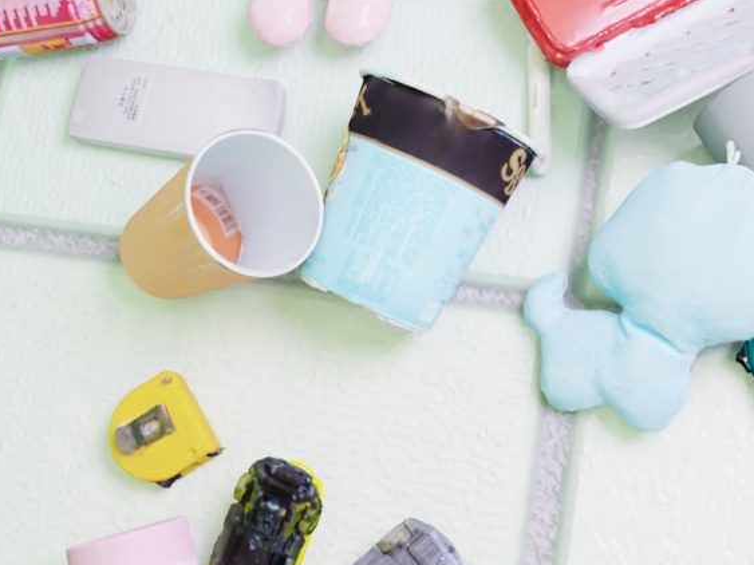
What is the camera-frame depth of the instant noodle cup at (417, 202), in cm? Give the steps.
Edges: (456, 100), (357, 306)
True size parallel to the image plane ≈ 12.5 cm
Size in the image = √((456 − 357)² + (306 − 100)²) = 229 px
Focal length ≈ 1230 px
Distance = focal length × true size / size in the image = 1230 × 12.5 / 229 = 67.1 cm
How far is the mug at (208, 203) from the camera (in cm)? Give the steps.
Edges: (125, 225), (323, 224)
True size parallel to the image plane ≈ 10.9 cm
Size in the image = √((323 − 125)² + (225 − 224)²) = 198 px
Distance = focal length × true size / size in the image = 1230 × 10.9 / 198 = 67.7 cm
